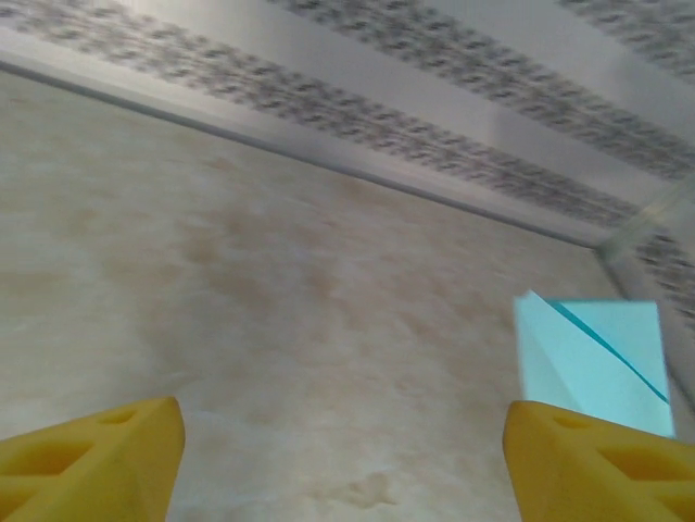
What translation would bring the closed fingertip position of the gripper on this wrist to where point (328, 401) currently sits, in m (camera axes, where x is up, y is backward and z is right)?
(-0.093, -0.302, -0.012)

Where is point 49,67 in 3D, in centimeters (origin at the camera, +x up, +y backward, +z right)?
(23.0, -49.4, -34.0)

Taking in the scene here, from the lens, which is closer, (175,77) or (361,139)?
(175,77)

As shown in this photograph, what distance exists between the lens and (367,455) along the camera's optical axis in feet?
1.248

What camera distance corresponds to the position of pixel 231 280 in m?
0.433

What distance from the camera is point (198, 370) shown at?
0.361 m

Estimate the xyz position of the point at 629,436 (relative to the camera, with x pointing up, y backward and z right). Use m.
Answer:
(-0.030, -0.074, 0.050)

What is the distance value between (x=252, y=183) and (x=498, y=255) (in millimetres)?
406

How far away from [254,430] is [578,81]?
24.45 inches

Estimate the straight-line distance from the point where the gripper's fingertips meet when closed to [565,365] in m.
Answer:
0.225

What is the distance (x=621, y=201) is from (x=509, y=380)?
508mm

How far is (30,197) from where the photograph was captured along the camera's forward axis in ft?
1.285

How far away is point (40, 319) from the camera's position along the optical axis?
331mm

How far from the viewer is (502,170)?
711 mm

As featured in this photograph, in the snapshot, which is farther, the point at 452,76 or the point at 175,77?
the point at 452,76

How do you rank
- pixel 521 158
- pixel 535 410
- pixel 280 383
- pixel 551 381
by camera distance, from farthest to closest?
pixel 521 158
pixel 280 383
pixel 551 381
pixel 535 410

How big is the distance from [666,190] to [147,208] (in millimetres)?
889

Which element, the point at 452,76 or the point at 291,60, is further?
the point at 452,76

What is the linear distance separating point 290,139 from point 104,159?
248mm

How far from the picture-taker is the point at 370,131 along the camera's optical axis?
24.40 inches

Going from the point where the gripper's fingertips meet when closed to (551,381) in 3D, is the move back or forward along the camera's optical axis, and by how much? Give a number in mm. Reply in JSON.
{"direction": "forward", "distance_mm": 178}

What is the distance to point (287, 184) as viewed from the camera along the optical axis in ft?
1.849

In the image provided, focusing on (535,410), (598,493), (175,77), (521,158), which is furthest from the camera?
(521,158)

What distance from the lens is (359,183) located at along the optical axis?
2.102 ft

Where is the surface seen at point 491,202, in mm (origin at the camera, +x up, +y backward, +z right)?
(110, -760, 269)

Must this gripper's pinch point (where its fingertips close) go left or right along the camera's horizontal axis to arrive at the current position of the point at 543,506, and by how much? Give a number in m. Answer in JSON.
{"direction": "right", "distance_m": 0.037}

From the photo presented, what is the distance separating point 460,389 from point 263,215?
0.990 feet
